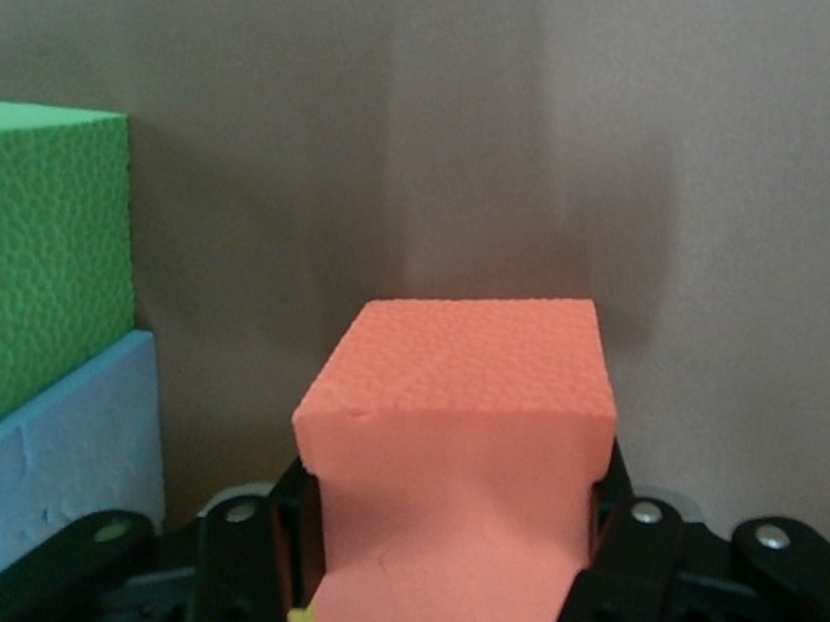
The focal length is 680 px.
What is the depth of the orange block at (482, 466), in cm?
13.1
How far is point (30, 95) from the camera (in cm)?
17.2
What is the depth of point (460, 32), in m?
0.163
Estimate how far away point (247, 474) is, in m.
0.194
